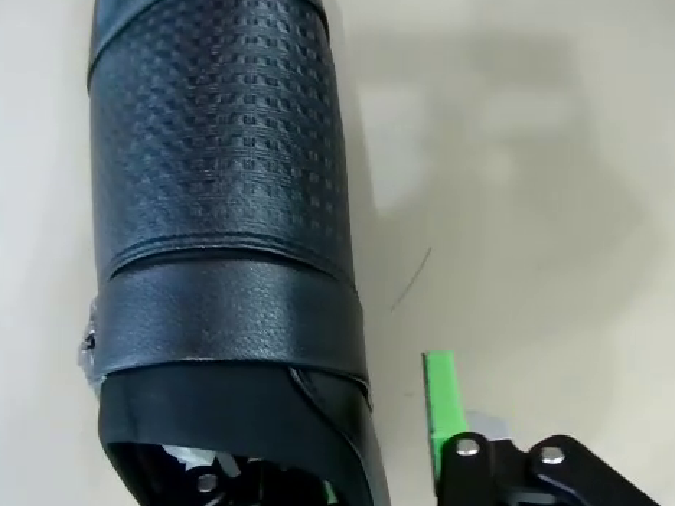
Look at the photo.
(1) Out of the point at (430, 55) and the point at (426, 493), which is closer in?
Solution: The point at (430, 55)
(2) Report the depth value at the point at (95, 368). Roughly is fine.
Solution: 0.11 metres
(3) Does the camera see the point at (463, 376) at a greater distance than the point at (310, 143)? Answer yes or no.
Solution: Yes
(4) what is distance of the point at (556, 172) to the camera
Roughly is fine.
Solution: 0.18 metres
